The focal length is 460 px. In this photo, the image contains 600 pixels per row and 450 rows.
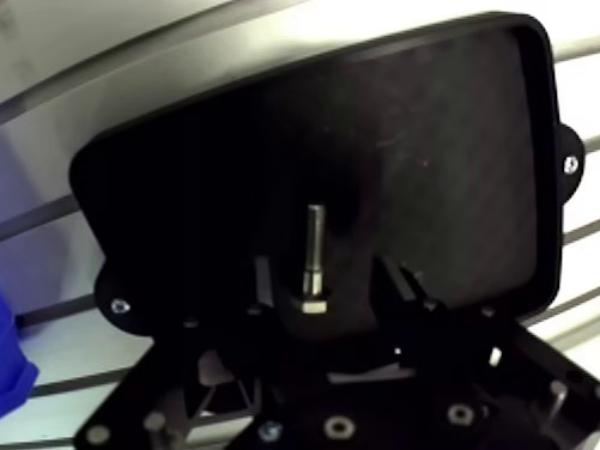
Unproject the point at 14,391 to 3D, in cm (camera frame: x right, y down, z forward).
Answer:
(-13.6, 8.2, 18.0)

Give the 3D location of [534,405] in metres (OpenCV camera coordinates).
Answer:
(0.065, 0.048, 0.106)

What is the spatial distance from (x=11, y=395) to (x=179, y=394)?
0.14 meters

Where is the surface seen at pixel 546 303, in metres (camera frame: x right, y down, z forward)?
(0.132, 0.040, 0.216)

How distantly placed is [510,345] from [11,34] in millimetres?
211

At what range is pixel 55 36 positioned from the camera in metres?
0.15

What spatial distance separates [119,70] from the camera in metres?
0.16

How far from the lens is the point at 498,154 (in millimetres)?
191

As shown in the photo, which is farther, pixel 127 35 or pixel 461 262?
pixel 461 262

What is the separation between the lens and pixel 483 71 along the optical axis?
0.570ft

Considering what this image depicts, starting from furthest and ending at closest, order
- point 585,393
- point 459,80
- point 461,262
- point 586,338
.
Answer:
point 586,338, point 461,262, point 459,80, point 585,393

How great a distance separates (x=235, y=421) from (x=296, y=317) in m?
0.09

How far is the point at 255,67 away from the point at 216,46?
0.057 ft

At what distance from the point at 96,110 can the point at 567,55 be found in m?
0.21

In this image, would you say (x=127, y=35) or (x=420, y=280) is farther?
(x=420, y=280)

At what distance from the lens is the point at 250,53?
165 millimetres

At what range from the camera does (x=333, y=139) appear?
18.0 centimetres

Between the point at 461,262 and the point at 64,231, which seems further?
the point at 461,262

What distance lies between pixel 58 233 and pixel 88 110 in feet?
0.20

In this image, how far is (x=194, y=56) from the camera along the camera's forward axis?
0.536ft

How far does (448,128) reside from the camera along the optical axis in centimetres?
18.3

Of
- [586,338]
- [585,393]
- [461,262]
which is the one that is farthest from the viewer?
[586,338]

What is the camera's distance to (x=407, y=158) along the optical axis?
187 millimetres
